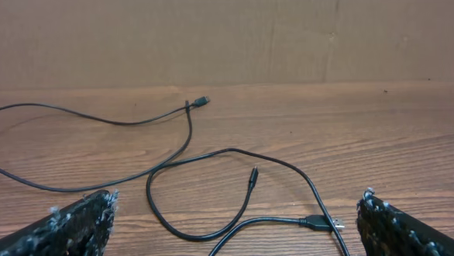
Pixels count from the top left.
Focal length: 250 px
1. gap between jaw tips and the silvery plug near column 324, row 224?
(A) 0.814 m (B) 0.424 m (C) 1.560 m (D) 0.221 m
(D)
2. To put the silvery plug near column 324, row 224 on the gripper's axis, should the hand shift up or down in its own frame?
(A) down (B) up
(A)
